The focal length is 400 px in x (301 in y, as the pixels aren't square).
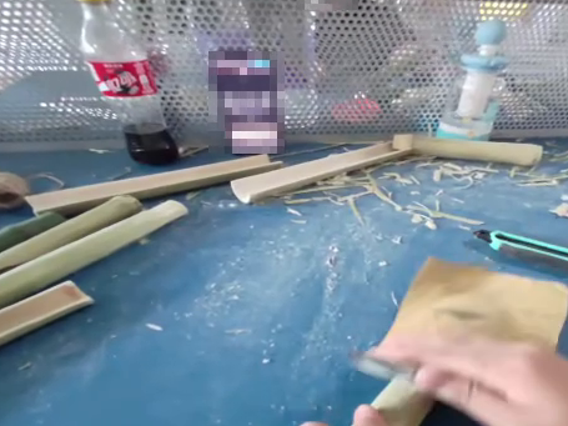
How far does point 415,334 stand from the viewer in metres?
0.238

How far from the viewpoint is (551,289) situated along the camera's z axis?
0.258 metres

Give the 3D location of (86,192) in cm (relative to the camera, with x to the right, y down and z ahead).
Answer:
(-20.2, -2.5, 46.6)

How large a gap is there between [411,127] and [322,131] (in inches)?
5.45

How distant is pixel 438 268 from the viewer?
291mm

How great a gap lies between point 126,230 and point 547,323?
1.250ft

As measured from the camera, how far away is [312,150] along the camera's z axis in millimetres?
613

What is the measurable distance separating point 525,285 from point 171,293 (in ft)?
0.919

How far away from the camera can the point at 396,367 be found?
19.8 cm

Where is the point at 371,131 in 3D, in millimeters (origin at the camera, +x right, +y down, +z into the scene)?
(141, -167, 634)

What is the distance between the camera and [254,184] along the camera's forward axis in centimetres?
48.3

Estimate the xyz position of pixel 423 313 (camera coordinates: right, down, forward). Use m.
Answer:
(0.104, 0.099, 0.272)

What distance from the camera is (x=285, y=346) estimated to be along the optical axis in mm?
270

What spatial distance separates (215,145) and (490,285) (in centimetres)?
43.4

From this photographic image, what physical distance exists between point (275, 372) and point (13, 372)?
0.551ft

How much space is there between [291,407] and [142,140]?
47.7 cm

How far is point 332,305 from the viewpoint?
30.5 cm

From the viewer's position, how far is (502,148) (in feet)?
1.745
